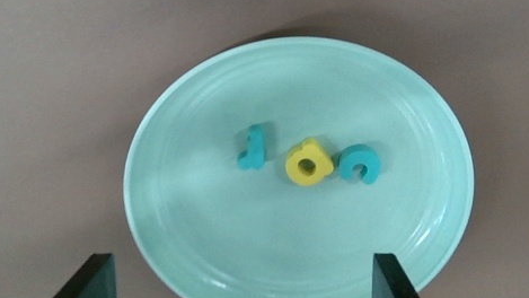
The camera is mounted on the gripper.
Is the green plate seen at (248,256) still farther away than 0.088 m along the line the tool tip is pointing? Yes
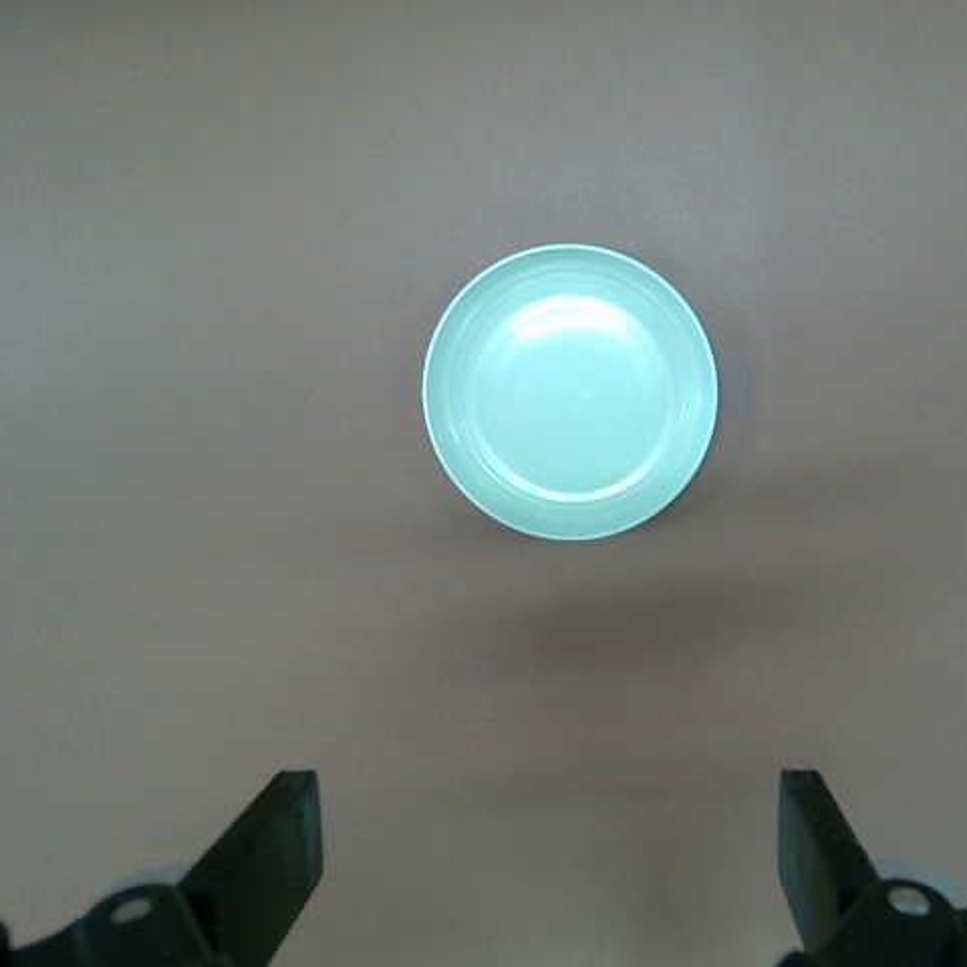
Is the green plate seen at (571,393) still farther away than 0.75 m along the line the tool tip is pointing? No
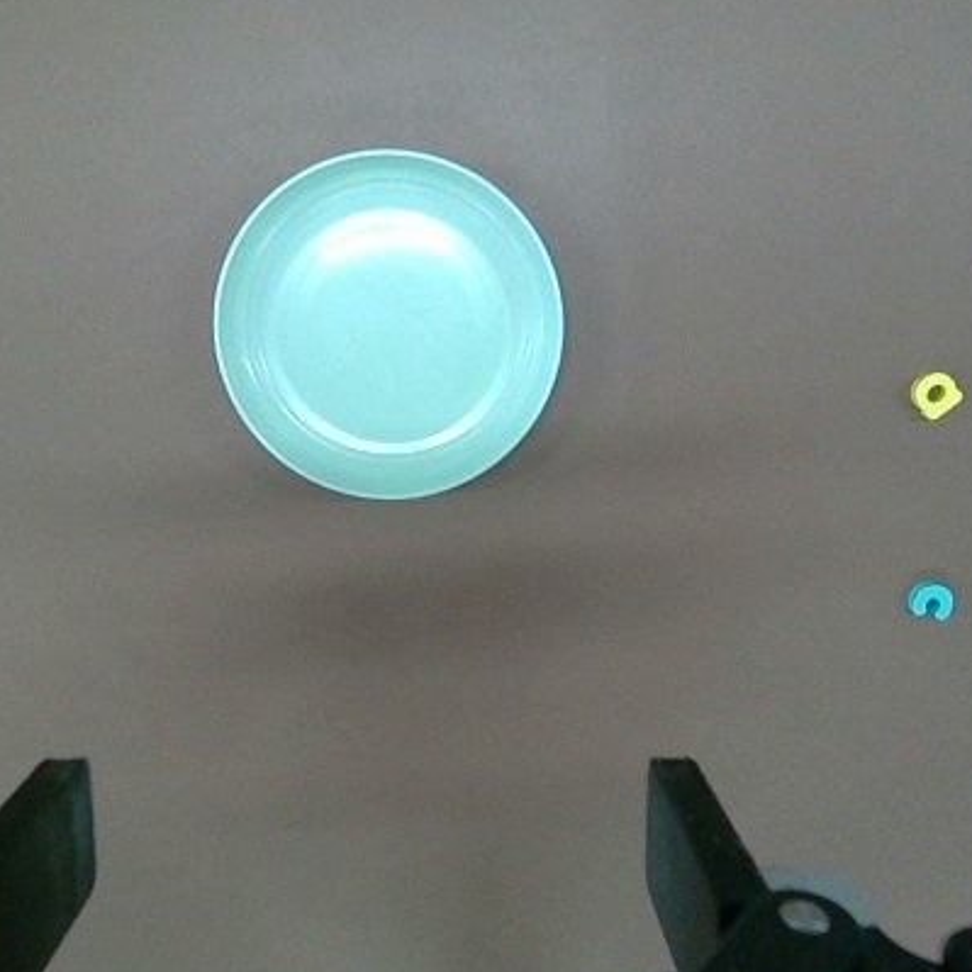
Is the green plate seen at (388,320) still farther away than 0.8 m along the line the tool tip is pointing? No
